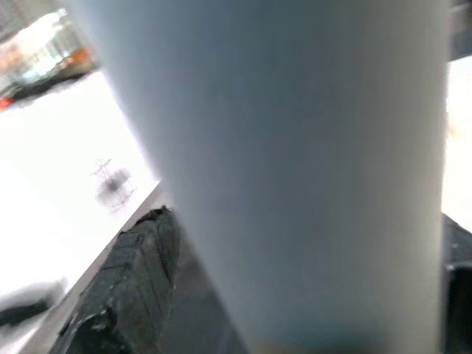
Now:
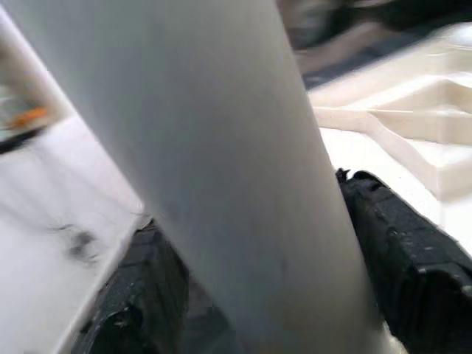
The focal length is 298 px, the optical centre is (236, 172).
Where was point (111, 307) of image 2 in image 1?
on the gripper
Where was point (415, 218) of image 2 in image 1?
on the gripper
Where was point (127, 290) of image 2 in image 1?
on the gripper
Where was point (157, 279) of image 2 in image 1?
on the gripper
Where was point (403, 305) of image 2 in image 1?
on the gripper
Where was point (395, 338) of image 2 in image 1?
out of view
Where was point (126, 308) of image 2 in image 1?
on the gripper
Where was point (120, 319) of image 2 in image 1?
on the gripper
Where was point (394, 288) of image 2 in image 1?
on the gripper
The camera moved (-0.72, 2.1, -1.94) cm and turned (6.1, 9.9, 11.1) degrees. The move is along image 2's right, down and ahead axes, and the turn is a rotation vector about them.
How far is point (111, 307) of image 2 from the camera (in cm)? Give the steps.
In image 1: it moves with the camera, so can't triangulate
Depth by eye ≈ 5.8 cm
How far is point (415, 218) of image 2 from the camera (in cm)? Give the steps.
In image 1: it moves with the camera, so can't triangulate
Depth by eye ≈ 6.5 cm
